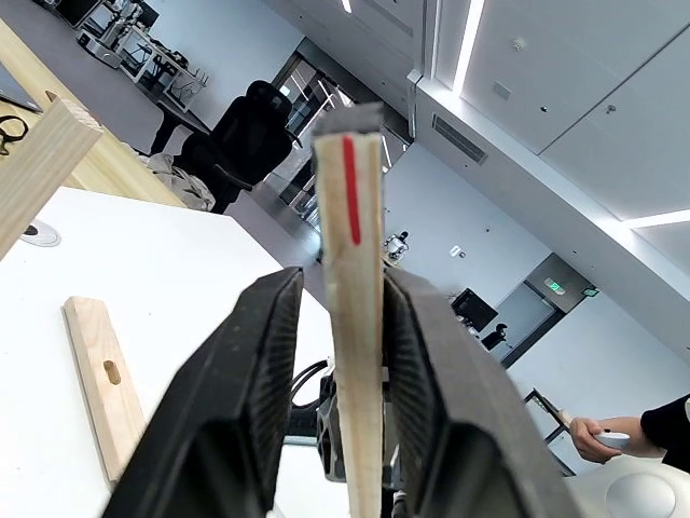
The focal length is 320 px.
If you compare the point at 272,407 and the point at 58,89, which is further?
the point at 58,89

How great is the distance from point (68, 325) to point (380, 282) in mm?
428

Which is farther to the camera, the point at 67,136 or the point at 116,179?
the point at 116,179

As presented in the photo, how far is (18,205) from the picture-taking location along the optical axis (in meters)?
0.212

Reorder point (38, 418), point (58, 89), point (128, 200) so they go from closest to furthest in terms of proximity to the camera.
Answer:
point (38, 418) → point (128, 200) → point (58, 89)

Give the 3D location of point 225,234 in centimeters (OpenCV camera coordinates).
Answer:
(-33.0, -9.1, 92.3)

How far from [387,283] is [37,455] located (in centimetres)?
33.7

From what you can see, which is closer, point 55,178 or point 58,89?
point 55,178

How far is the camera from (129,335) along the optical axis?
0.414 metres

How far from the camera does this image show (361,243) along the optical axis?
70 millimetres

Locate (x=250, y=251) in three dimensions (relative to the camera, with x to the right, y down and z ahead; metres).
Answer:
(-0.270, -0.044, 0.957)

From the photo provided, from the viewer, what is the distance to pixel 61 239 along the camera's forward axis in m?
0.459

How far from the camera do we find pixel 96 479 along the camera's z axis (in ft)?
0.888

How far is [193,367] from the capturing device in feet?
0.198

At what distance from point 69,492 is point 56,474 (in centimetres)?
1.8

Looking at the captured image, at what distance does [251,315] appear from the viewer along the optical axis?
70 mm

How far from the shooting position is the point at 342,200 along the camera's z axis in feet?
0.218

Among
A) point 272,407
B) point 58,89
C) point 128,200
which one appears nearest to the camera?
point 272,407

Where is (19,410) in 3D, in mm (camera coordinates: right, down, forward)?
(-269, 120, 268)

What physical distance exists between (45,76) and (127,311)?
960 mm

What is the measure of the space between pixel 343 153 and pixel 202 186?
5.997ft

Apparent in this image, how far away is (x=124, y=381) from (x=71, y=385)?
0.044m

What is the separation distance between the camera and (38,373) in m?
0.302
